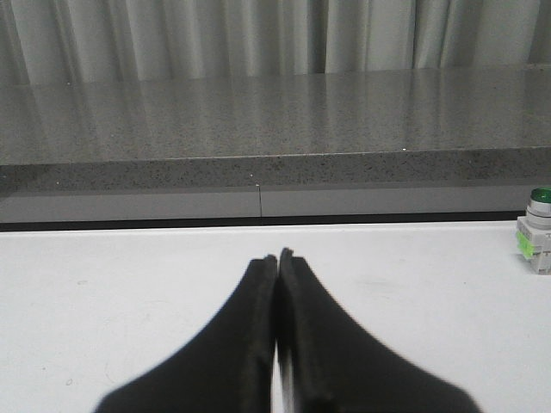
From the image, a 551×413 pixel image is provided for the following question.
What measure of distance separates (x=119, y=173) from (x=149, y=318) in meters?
0.207

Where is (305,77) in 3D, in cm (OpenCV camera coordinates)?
(7.1, -27.3, 104.3)

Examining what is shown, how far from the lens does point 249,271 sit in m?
0.113

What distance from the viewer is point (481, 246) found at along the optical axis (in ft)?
1.560

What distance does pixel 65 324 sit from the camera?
39.3 centimetres

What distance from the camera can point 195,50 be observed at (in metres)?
1.081

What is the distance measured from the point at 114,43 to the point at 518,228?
1040mm

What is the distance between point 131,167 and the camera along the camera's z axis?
0.523 m

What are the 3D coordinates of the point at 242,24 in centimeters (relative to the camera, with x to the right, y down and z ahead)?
(-8.5, -41.0, 106.7)

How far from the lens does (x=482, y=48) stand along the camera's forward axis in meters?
1.098

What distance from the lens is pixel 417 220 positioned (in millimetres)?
541

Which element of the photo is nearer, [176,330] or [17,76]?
[176,330]

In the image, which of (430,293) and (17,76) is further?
(17,76)

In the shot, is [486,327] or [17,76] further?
[17,76]

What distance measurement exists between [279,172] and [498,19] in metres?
0.872

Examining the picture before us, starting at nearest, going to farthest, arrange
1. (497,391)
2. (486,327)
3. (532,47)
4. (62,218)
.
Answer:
(497,391)
(486,327)
(62,218)
(532,47)

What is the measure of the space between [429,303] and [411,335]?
0.162 feet

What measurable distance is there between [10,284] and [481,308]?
47.6cm

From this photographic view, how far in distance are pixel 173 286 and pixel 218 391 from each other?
0.399 metres

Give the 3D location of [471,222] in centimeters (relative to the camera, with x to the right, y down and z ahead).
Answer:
(24.2, 4.3, 52.8)

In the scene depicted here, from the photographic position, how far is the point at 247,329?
3.19 inches

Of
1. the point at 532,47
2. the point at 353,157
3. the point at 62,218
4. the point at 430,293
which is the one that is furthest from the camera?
the point at 532,47

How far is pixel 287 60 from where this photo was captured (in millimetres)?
1112
